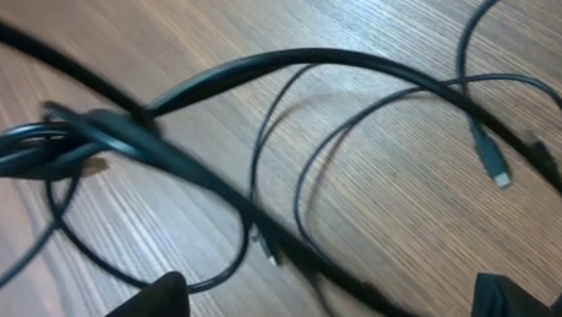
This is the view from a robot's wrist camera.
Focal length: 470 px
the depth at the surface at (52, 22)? It's 0.533 meters away.
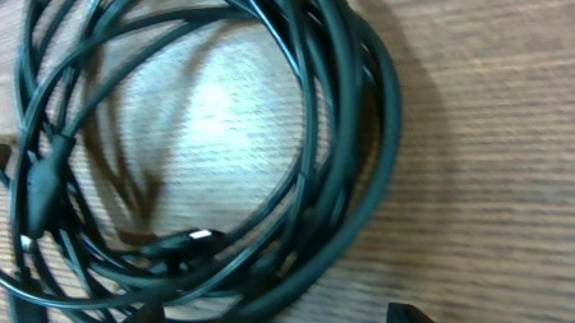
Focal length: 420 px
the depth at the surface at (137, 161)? It's 0.150 meters away.
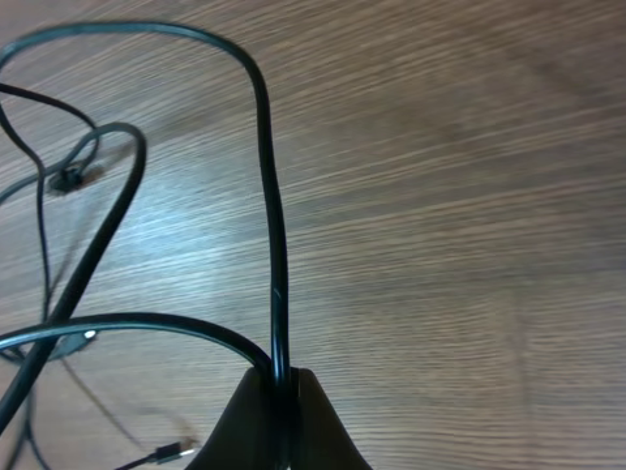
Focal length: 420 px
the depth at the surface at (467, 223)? It's 0.200 meters away.
